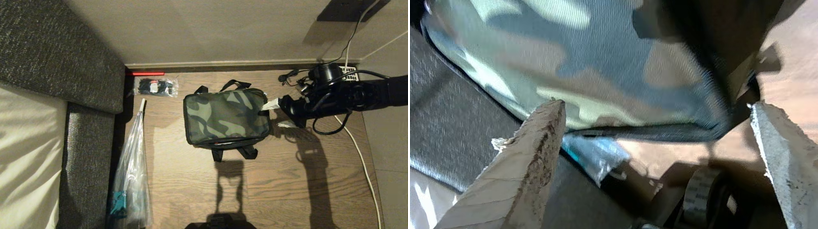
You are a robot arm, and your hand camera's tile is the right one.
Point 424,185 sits 57.8 cm from the camera.
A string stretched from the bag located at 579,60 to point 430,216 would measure 59.0 cm.
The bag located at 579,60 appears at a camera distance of 19.9 cm.
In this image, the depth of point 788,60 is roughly 28.9 cm.
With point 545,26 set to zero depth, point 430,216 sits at 39.3 cm.
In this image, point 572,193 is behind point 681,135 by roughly 59.6 cm.
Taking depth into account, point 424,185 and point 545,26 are 56.9 cm apart.
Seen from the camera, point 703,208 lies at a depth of 47.9 cm.
